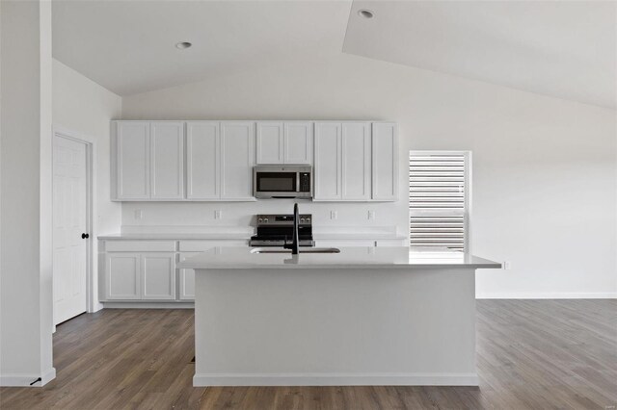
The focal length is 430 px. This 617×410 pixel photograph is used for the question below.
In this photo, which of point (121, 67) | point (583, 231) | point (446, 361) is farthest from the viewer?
point (583, 231)

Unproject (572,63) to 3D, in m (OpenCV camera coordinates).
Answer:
(2.65, -1.43, 4.35)

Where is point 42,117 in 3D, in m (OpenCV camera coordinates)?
(-1.77, -0.58, 2.89)

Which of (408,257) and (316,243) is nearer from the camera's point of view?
(408,257)

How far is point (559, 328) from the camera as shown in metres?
4.11

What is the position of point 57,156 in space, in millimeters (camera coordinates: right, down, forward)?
(-2519, -488, 4348)

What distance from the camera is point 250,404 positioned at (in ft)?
8.38

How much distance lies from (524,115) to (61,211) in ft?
18.0

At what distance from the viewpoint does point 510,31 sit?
12.9 feet

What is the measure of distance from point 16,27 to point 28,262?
156cm

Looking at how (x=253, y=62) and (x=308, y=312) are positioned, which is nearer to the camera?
(x=308, y=312)

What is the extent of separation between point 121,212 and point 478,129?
464 centimetres

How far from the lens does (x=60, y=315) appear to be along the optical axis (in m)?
4.34

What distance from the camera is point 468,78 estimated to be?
547 centimetres

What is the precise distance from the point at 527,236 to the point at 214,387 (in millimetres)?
4378

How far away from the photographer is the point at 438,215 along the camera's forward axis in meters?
5.57

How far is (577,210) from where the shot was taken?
547 cm

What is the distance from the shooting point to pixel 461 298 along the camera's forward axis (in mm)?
2854

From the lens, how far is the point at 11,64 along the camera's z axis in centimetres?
287

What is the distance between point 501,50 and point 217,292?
3.71 metres

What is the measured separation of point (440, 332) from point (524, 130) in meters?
3.70

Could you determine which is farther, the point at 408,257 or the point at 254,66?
the point at 254,66

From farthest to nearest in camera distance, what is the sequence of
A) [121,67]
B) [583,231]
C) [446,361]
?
[583,231]
[121,67]
[446,361]
